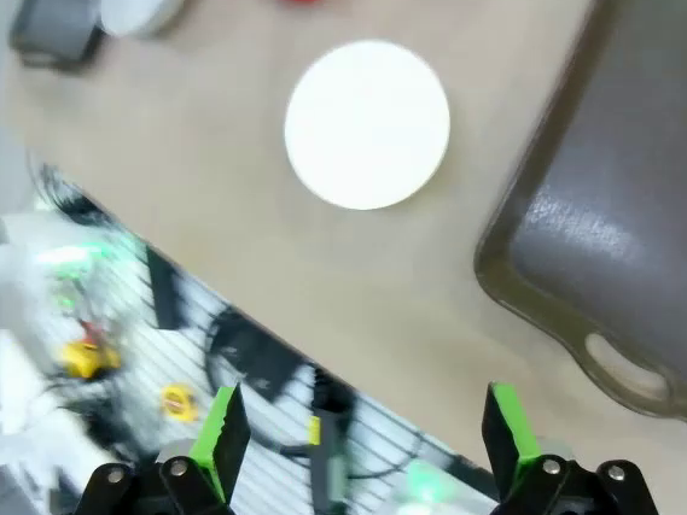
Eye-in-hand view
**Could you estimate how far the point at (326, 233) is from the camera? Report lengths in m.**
Maybe 0.354 m.

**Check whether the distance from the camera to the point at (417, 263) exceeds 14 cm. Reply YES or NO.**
YES

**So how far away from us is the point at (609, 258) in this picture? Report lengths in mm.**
It's roughly 267 mm from the lens.

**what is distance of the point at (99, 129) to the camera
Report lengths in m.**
Looks like 0.453 m.

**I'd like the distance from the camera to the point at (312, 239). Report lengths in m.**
Its depth is about 0.359 m.

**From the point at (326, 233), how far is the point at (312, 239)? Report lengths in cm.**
Close to 1.4 cm.

